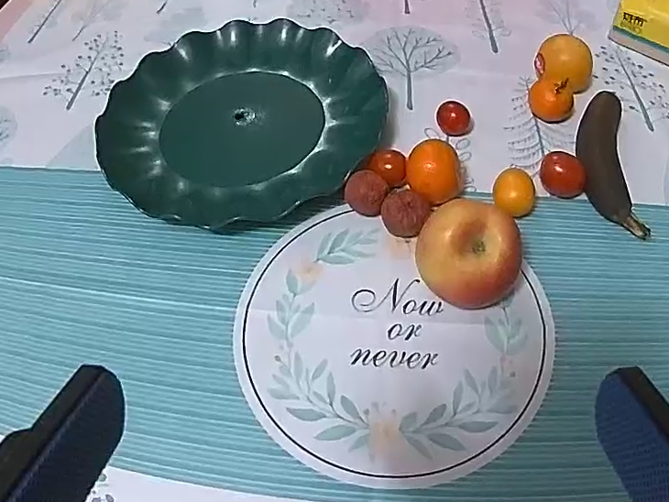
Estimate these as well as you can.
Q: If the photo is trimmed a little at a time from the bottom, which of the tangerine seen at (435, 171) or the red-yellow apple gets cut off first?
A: the red-yellow apple
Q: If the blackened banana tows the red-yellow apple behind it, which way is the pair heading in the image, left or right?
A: right
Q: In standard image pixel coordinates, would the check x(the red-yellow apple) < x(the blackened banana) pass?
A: yes
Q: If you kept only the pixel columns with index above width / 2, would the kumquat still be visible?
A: yes
